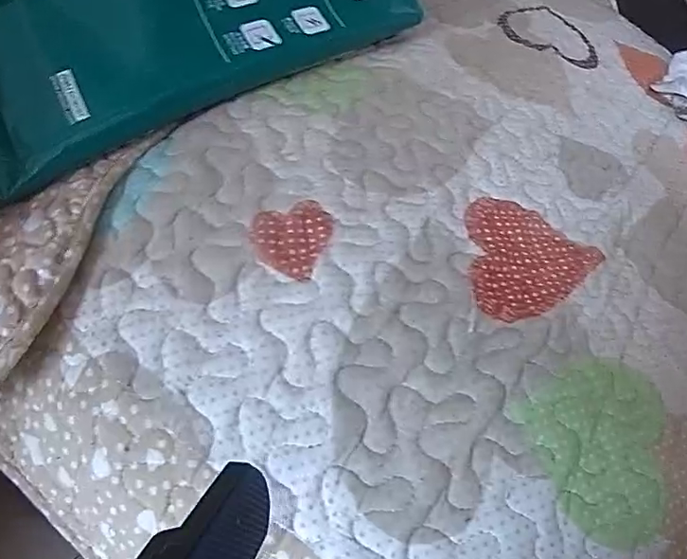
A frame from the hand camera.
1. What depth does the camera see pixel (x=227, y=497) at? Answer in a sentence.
I'd say 0.099 meters.
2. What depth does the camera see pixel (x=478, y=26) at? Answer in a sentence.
I'd say 0.472 meters.
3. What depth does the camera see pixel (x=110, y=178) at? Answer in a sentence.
I'd say 0.276 meters.
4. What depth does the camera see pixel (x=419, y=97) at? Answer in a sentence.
I'd say 0.376 meters.
